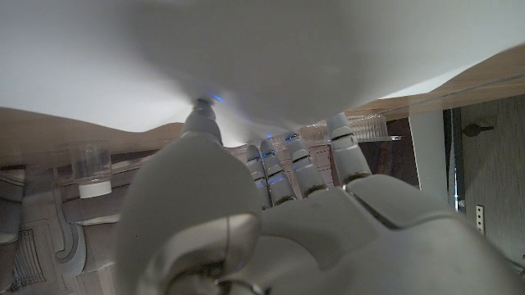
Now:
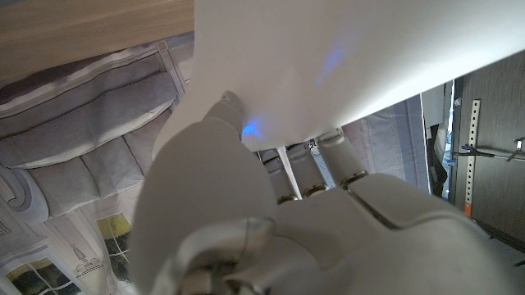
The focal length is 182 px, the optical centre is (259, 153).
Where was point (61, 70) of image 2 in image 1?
[138, 153]
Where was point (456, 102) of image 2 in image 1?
[460, 202]
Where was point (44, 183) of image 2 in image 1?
[91, 239]
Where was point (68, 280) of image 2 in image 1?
out of view
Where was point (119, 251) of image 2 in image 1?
out of view
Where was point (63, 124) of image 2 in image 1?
[123, 192]
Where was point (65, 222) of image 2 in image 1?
[93, 278]
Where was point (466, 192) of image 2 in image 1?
out of view
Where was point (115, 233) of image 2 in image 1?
out of view
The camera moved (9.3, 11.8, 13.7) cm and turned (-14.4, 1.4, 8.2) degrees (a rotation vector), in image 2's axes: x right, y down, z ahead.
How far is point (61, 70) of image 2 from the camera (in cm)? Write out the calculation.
Match in image 1: (138, 153)
Lens distortion: small, but non-square pixels can throw off triangulation
Estimated depth ≈ 53.3 cm
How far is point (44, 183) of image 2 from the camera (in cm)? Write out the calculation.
Match in image 1: (91, 239)
Lens distortion: small, but non-square pixels can throw off triangulation
Estimated depth ≈ 61.0 cm
